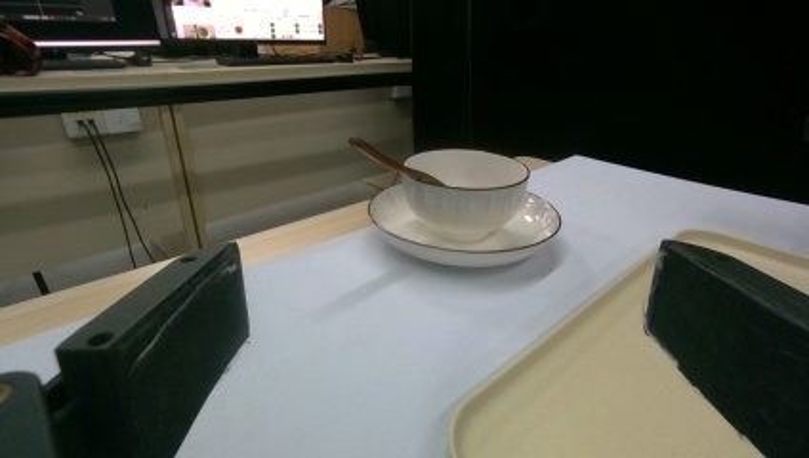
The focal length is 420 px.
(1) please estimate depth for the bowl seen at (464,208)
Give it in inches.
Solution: Approx. 13.3 in
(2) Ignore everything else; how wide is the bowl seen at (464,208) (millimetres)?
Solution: Approx. 103 mm
